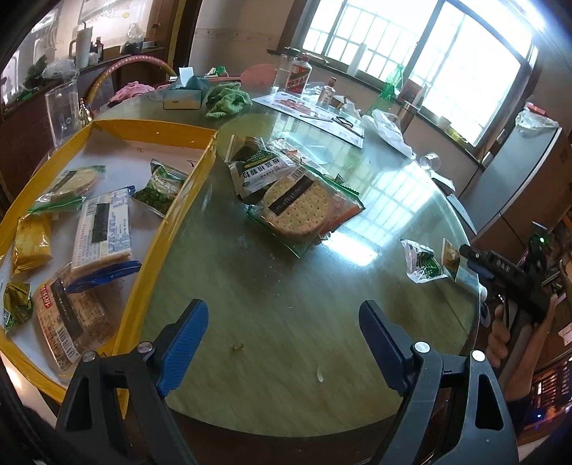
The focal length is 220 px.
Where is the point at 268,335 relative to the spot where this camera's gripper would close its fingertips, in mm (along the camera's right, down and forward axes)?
(-15, 56, 74)

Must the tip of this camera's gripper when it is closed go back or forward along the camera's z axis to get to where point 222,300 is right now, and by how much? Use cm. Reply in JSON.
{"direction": "forward", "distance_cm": 8.0}

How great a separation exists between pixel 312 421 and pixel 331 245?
0.221m

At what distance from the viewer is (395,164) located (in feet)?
1.731

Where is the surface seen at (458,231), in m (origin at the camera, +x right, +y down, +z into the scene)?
(0.462, -0.030, 0.446)

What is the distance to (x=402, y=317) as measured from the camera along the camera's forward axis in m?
0.260

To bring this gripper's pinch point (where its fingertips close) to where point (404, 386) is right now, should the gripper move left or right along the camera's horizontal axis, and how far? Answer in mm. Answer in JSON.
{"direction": "right", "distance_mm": 43}

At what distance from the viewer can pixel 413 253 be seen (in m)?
0.279

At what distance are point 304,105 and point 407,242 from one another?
0.537 m

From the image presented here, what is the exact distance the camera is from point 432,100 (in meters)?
1.130

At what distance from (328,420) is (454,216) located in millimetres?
600

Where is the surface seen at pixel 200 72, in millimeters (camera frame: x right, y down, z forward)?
(-717, -1469, 1377)

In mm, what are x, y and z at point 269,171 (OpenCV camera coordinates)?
(-17, -89, 264)

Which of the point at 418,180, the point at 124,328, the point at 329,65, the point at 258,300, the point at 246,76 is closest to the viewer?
the point at 124,328

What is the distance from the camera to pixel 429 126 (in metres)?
1.186

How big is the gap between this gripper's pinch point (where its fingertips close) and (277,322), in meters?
0.096

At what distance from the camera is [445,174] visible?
133.1 cm

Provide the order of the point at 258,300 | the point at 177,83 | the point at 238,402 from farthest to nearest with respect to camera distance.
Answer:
the point at 177,83, the point at 258,300, the point at 238,402

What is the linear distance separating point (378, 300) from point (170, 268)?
0.838 feet

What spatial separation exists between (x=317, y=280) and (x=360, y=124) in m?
0.646

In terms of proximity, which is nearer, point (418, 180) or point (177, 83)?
point (177, 83)

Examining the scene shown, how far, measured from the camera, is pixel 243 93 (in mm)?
425

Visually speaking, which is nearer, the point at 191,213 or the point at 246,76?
the point at 191,213

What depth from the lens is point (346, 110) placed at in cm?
75.2

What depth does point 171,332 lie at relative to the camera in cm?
7.9

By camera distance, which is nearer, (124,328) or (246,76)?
(124,328)

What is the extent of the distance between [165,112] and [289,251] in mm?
397
